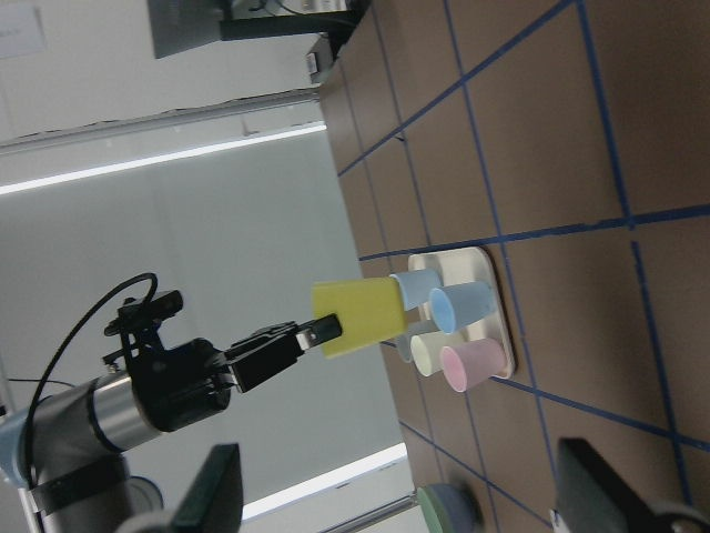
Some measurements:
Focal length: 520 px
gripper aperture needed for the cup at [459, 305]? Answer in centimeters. About 6.2 centimeters
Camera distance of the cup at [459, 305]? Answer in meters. About 0.786 meters
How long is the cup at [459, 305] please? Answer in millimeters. About 102 millimeters
